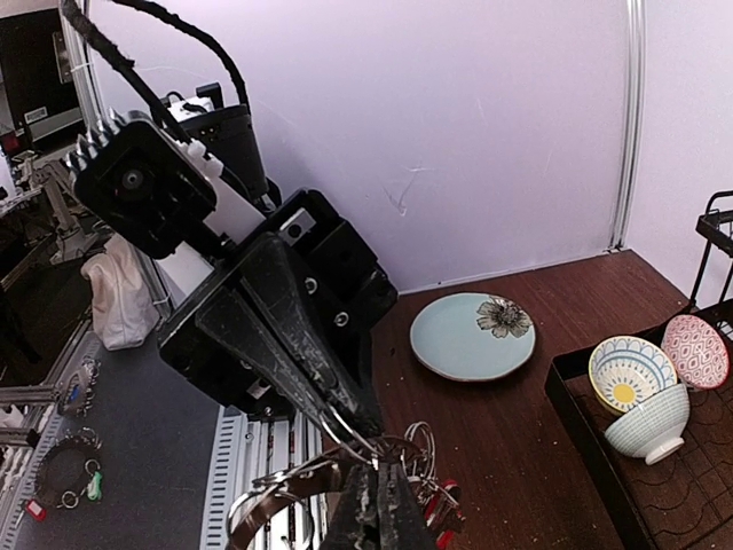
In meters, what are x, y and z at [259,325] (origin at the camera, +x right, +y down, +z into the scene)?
(-0.037, 0.018, 0.123)

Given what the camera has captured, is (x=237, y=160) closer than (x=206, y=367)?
No

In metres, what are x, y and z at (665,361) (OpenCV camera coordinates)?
(0.374, 0.115, 0.387)

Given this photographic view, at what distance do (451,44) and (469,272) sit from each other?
0.455m

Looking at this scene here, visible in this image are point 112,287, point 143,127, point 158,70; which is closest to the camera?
point 143,127

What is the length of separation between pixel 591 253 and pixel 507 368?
0.475 meters

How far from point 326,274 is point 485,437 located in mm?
376

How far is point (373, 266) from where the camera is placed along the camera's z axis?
0.592ft

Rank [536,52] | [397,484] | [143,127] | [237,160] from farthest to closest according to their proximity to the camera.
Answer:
[536,52]
[237,160]
[143,127]
[397,484]

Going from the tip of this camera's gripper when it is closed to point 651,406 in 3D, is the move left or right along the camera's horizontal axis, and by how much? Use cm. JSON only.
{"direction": "right", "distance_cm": 28.6}

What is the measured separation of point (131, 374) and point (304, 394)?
0.671 meters

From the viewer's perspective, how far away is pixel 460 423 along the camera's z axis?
46.7 cm

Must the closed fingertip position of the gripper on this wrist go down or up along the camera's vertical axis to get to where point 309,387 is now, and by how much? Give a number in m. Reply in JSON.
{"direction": "up", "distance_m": 0.022}

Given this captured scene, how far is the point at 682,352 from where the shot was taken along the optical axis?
1.321ft

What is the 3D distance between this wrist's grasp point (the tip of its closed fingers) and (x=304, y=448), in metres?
0.418

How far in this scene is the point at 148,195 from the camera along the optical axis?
0.113 metres

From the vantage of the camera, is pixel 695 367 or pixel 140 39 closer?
pixel 695 367

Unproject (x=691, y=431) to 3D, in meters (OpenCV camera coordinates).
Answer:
(0.407, 0.204, 0.348)

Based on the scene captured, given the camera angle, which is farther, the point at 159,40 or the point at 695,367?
the point at 159,40

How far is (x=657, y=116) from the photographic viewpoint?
580 mm

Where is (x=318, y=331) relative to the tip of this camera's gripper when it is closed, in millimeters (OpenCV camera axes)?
(-18, -36, 26)

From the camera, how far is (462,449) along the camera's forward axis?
43.3cm

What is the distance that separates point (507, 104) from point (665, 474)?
630 mm

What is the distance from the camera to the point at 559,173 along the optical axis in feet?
2.331

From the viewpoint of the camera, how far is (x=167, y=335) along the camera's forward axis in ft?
0.460

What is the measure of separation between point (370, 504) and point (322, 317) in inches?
3.33

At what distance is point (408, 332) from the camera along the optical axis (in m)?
0.630
